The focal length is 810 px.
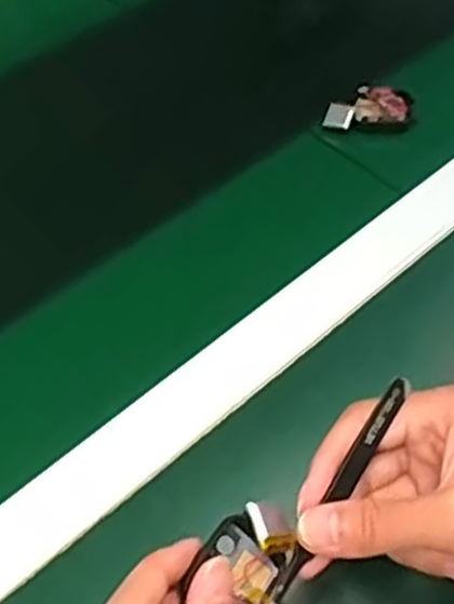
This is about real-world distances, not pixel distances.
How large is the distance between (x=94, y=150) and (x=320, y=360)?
0.950 metres

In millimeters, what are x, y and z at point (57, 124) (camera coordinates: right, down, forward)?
(-264, -280, 1281)

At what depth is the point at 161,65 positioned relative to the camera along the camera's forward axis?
48.14 inches

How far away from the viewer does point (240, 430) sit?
0.437 meters

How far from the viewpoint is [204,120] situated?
128.6 centimetres

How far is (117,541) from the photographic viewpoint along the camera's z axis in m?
0.407

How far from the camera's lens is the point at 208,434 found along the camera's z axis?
43.5 centimetres

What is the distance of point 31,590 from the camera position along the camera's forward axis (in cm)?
38.8

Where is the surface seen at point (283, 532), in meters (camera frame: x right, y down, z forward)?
(0.024, 0.094, 0.331)

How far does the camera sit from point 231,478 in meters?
0.431

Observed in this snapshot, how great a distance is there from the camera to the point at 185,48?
119.3 cm

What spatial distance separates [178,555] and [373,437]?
9.5 cm

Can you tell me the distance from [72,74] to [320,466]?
40.28 inches

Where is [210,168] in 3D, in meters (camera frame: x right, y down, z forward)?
(-0.026, -0.226, 1.356)

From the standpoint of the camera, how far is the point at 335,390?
44.8 cm
